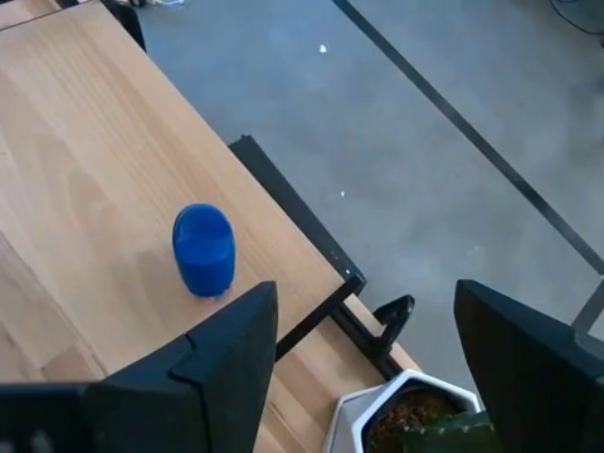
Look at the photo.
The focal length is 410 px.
the blue bottle lateral side vs the fingertips	Left
the blue bottle depth along approach from fingertips	155 mm
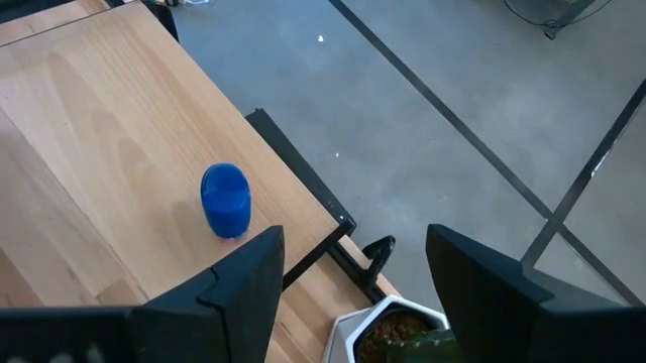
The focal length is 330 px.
the blue bottle lateral side vs the fingertips	Left
the blue bottle depth along approach from fingertips	157 mm
